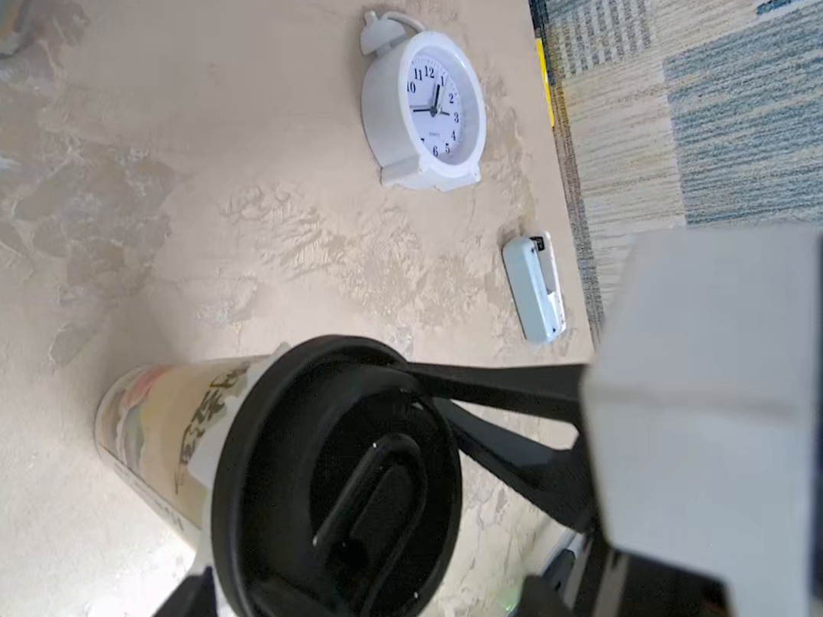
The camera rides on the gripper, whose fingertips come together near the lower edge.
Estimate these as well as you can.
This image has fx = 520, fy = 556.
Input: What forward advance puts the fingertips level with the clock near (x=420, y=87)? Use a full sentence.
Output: Along the tool axis, the clock near (x=420, y=87) sits beyond the tool tip by 14.2 inches.
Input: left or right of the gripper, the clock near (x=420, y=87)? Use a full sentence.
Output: In this image, the clock near (x=420, y=87) sits on the gripper's right.
